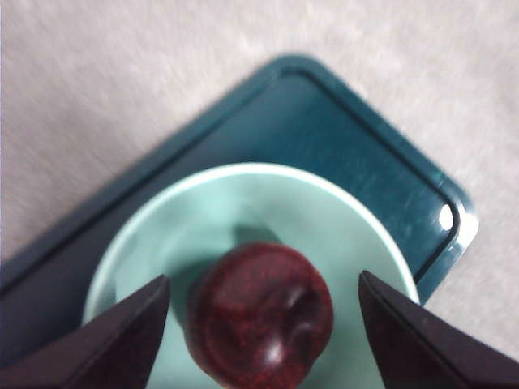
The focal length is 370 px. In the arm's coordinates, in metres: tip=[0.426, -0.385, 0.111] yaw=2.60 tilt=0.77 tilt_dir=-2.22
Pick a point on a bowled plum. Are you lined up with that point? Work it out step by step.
Bowled plum: pixel (259, 314)
Going straight down, the gripper lands at: (263, 290)
Gap right in the image ≈ -0.002 m
Gap up in the image ≈ -0.009 m
Image right, in the arm's axes = (cos(yaw), sin(yaw)) = (cos(2.60), sin(2.60)) = (-0.857, 0.516)
Image up, in the arm's axes = (-sin(yaw), cos(yaw)) = (-0.516, -0.857)
Move = gap right × image right + gap up × image up = -0.002 × (-0.857, 0.516) + (-0.009) × (-0.516, -0.857) = (0.006, 0.007) m
New position = tip + move = (0.426, -0.385) + (0.006, 0.007) = (0.432, -0.378) m
Distance to move = √(0.006² + 0.007²) = 0.009 m
Lined up (within 0.02 m)? 0.009 < 0.02, so yes
